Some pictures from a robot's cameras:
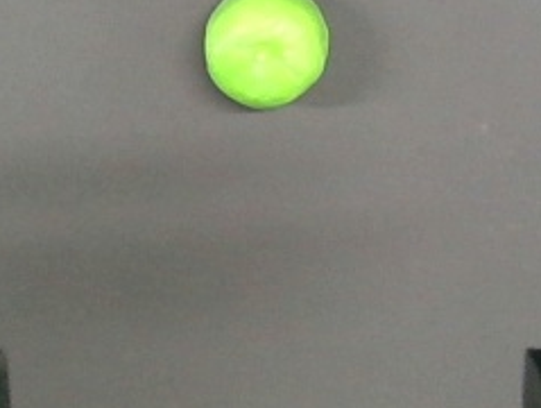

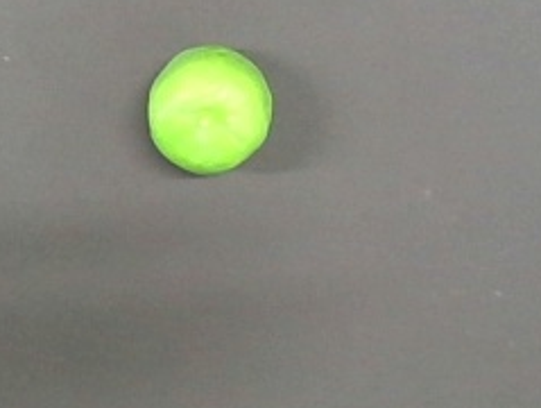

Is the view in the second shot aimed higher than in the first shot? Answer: yes
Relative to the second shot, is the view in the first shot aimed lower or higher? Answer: lower
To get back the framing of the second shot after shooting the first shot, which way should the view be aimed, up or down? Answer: up
